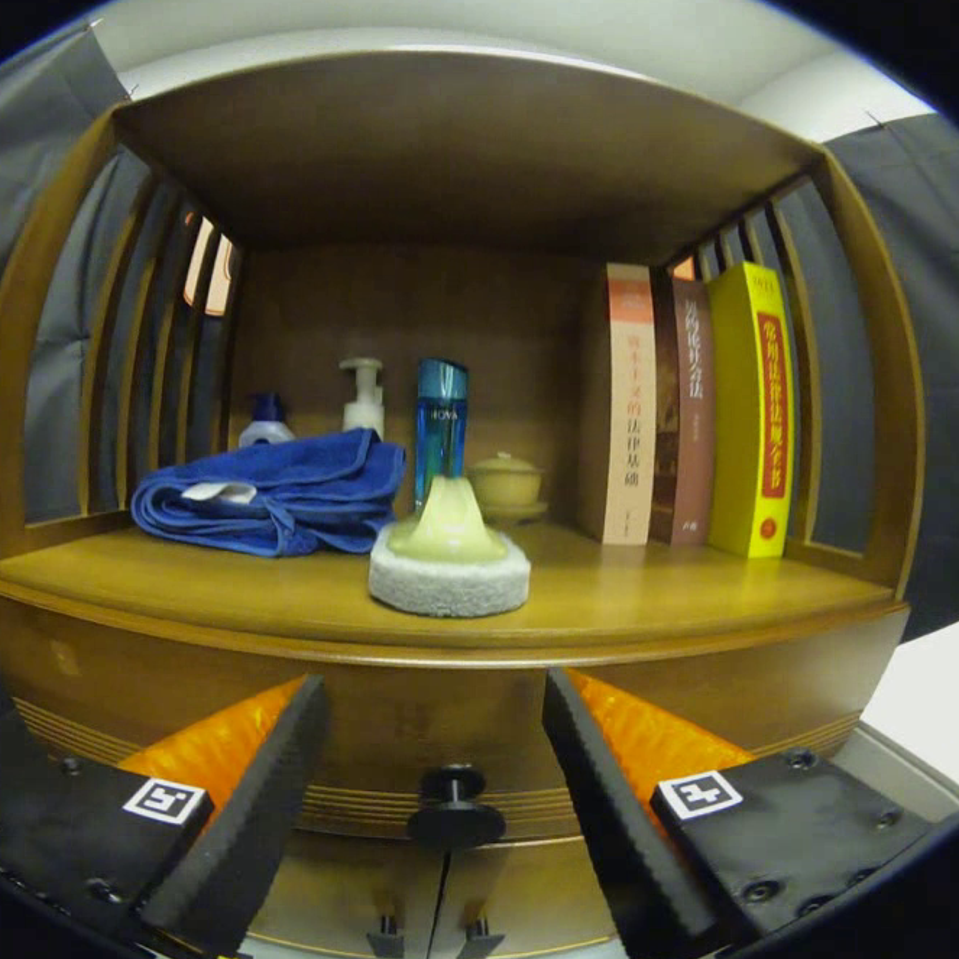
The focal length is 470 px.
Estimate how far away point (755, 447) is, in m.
0.316
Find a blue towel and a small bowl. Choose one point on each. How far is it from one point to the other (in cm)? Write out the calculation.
Blue towel: at (324, 479), depth ~ 32.3 cm
Small bowl: at (505, 479), depth ~ 46.6 cm
Offset across the image ~ 14.8 cm
Depth offset = 46.6 - 32.3 = 14.3 cm
Distance = sqrt(offset across the image**2 + depth offset**2) = sqrt(14.8**2 + 14.3**2) = 20.6 cm
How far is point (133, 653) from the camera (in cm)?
17.4
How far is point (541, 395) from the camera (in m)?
0.547
